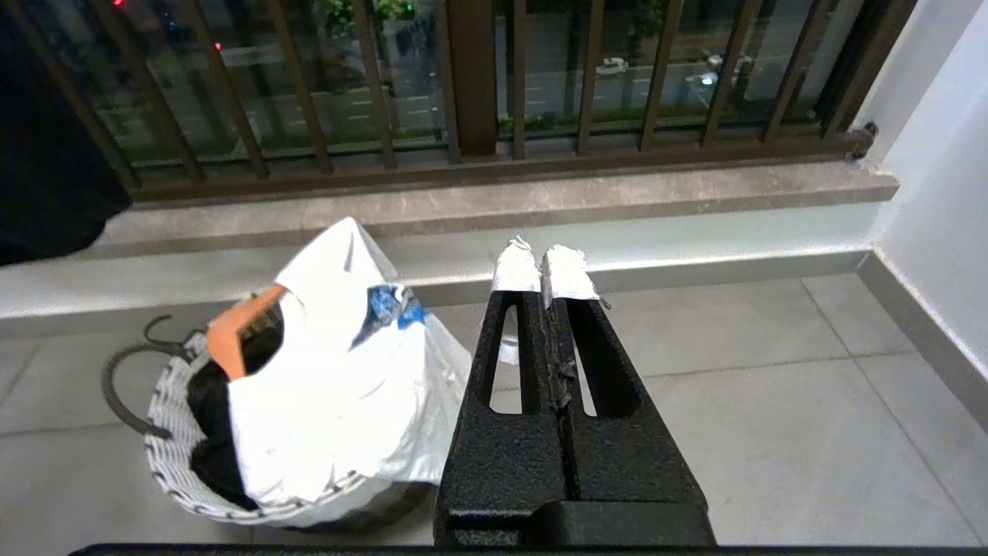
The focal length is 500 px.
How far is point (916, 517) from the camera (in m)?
0.84
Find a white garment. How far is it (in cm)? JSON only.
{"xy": [344, 410], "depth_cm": 60.8}
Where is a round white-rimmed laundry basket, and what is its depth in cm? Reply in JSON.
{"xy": [348, 496], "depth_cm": 58.1}
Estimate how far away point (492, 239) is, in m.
1.04
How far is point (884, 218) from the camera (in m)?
1.08
